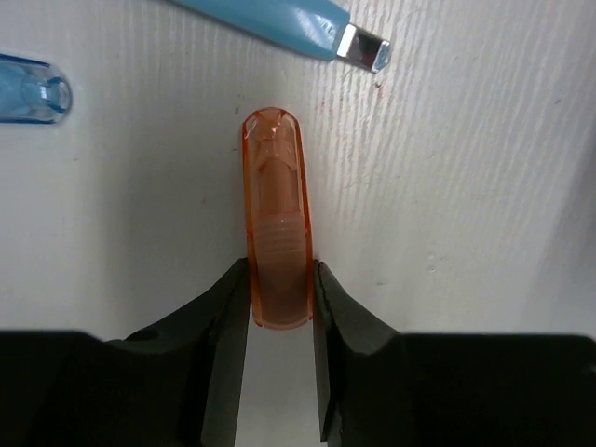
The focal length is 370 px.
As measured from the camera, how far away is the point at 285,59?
12.7 cm

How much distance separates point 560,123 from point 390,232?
0.08 meters

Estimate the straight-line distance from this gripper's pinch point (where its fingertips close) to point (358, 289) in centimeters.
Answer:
3.5

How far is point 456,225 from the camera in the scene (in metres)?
0.15

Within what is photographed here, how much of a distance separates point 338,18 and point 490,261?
0.12 m

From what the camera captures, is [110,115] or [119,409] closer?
[119,409]

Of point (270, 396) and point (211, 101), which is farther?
point (270, 396)

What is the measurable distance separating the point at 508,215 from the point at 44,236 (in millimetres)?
188

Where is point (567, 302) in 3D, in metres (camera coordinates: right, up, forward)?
(0.123, -0.033, 0.164)

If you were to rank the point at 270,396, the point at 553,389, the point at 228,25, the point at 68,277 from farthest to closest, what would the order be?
the point at 270,396 → the point at 68,277 → the point at 228,25 → the point at 553,389

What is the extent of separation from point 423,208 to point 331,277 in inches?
2.07

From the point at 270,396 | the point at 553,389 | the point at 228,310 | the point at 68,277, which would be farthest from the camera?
the point at 270,396

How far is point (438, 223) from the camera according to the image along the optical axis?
14.9 cm

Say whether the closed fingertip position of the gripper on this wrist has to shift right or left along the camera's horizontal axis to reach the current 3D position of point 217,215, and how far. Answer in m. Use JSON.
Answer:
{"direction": "left", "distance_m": 0.026}

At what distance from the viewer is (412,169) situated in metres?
0.14

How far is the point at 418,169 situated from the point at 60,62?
0.13m

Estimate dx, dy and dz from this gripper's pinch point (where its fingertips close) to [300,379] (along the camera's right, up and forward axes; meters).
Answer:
(0.007, -0.054, 0.022)

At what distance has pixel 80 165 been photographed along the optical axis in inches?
5.32

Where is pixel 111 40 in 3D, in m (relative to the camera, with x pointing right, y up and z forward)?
(-0.064, 0.064, 0.123)

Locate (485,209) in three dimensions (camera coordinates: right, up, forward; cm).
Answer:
(7.7, 0.8, 14.8)

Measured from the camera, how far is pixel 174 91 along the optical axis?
0.13 m

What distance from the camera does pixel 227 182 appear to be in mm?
140

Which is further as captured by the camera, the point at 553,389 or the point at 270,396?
the point at 270,396

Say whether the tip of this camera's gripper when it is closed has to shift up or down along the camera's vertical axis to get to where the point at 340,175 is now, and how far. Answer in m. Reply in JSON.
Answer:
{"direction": "up", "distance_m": 0.037}

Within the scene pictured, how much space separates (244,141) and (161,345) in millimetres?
87

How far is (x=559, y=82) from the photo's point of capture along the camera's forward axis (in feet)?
0.44

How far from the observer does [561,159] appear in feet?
0.47
